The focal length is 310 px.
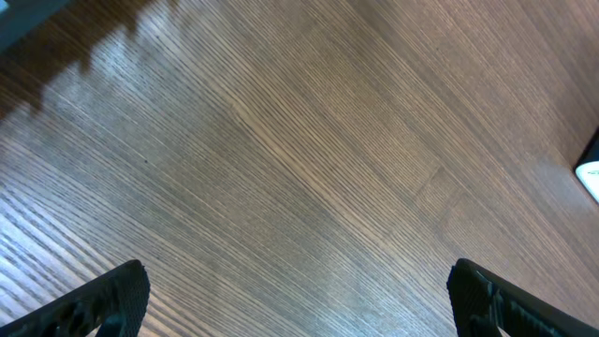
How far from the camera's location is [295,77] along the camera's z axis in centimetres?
23.1

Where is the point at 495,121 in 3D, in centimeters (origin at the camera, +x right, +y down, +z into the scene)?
(18.9, -4.7, 29.3)

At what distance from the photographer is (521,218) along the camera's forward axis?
0.304m

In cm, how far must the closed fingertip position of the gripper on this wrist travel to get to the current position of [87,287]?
5.6

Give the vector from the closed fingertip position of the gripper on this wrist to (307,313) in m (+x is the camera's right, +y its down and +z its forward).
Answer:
(0.006, 0.078, 0.140)

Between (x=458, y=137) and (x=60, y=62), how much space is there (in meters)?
0.310

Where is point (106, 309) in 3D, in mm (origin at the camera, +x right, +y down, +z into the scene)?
(-49, 35, 76)

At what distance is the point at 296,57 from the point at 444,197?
0.586 feet

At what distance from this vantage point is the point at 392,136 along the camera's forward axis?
0.257 metres

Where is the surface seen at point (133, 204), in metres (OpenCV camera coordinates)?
(-0.110, 0.023, 0.198)

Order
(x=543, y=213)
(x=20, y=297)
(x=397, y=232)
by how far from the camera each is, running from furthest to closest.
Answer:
1. (x=543, y=213)
2. (x=397, y=232)
3. (x=20, y=297)

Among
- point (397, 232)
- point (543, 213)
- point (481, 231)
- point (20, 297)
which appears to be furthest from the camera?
point (543, 213)

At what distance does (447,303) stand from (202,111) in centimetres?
26.9

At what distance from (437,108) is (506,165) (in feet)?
0.324

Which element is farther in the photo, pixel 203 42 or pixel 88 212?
pixel 203 42

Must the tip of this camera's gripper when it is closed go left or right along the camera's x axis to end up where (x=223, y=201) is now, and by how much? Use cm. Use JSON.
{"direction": "left", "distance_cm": 5.4}

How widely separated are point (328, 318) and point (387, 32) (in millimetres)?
241

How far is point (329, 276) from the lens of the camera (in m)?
0.240

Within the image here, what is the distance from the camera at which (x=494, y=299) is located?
0.074 m

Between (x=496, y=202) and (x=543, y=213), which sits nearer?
(x=496, y=202)

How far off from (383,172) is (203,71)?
16.0 centimetres

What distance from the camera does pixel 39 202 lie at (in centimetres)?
18.2

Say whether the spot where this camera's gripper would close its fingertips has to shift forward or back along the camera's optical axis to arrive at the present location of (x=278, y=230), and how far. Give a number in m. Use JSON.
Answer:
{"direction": "forward", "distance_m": 0.132}

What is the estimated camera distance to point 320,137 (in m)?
0.237

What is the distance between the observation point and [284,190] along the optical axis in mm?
229

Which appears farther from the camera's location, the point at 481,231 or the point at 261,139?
the point at 481,231

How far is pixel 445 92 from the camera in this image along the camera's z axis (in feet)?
0.898
